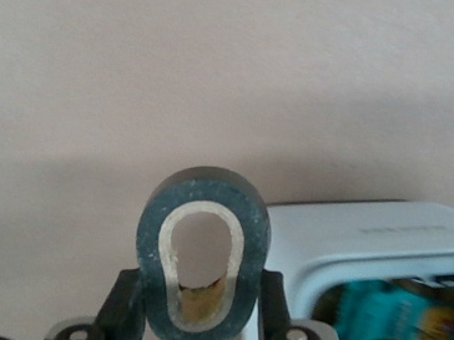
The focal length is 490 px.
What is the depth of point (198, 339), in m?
0.156
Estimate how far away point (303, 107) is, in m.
0.316
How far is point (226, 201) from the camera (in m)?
0.147
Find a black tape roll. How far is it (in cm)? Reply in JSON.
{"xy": [218, 191], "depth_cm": 14.6}
